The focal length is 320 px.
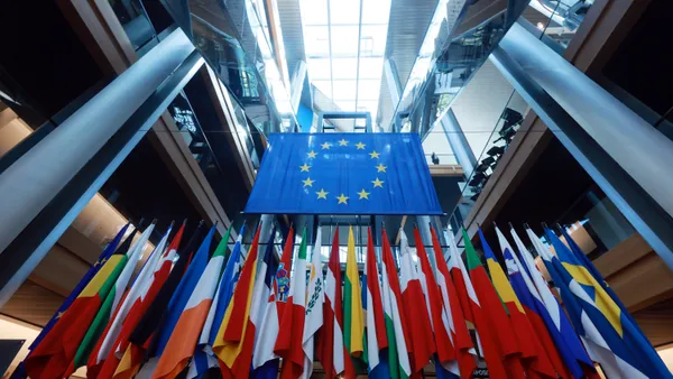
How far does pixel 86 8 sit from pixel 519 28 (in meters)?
8.07

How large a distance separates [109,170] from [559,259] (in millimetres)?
6795

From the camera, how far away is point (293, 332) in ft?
11.8

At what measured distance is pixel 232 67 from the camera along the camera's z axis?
6.88m

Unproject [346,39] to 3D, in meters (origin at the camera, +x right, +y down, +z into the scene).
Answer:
(0.58, -9.06, 19.34)

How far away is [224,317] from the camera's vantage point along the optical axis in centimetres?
352

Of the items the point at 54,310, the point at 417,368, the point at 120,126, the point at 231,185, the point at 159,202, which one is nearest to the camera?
the point at 417,368

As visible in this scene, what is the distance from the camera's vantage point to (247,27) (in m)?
7.43

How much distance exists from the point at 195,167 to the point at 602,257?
911 cm

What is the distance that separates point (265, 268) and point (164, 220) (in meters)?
5.71

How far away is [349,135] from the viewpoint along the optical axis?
253 inches

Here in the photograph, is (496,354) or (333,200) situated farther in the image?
(333,200)

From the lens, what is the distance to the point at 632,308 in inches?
226

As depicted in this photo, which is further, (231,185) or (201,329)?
(231,185)

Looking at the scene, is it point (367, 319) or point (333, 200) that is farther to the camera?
point (333, 200)

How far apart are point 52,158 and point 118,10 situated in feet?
11.3

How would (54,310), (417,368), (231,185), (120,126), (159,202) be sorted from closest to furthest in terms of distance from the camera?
1. (417,368)
2. (120,126)
3. (54,310)
4. (159,202)
5. (231,185)

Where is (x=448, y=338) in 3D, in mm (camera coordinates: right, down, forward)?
(1238, 1649, 3545)

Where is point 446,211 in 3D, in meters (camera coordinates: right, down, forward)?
(4.79, 0.95, 13.84)

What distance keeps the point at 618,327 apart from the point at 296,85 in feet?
59.9

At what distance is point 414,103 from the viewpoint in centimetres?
1022

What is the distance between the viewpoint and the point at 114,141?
5.33m

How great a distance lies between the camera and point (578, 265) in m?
4.17
